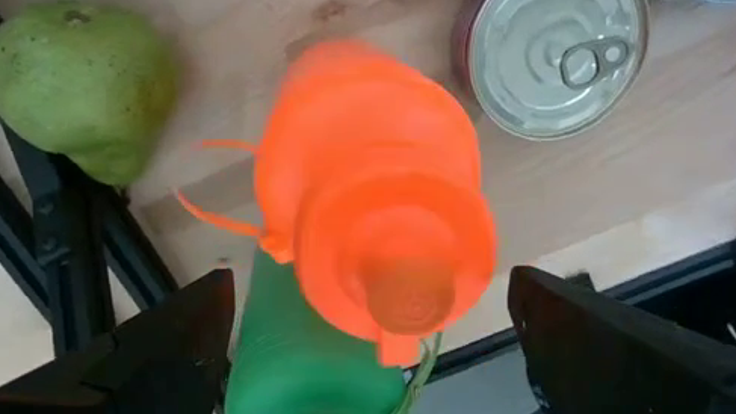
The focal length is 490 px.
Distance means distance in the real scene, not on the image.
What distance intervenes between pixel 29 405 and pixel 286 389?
0.14 meters

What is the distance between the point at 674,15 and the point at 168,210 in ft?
1.04

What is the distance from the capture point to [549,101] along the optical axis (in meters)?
0.25

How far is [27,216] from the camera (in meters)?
0.27

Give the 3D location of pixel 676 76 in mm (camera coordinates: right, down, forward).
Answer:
(177, -76, 295)

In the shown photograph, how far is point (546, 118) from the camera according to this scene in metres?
0.26

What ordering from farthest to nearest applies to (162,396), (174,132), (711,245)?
(711,245) → (174,132) → (162,396)

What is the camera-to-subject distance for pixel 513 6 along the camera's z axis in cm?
23.4

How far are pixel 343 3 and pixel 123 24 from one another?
0.374 ft

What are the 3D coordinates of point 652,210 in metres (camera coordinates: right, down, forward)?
(0.183, 0.002, 0.331)

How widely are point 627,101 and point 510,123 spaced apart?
0.09 m

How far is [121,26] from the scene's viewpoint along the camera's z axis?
0.21 meters

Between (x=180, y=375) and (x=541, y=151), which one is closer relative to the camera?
(x=180, y=375)

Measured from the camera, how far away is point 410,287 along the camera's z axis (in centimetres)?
10.6

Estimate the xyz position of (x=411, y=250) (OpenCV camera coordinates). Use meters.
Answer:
(0.009, 0.009, 0.107)

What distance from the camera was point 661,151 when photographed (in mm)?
314

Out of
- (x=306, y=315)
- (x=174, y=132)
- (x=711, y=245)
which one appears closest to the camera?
(x=306, y=315)

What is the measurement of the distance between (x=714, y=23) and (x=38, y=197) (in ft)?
1.23

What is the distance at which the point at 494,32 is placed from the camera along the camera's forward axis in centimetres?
23.9

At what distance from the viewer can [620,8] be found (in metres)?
0.23

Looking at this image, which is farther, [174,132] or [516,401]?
[516,401]

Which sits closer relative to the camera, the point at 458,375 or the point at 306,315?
the point at 306,315

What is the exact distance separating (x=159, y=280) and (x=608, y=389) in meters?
0.28
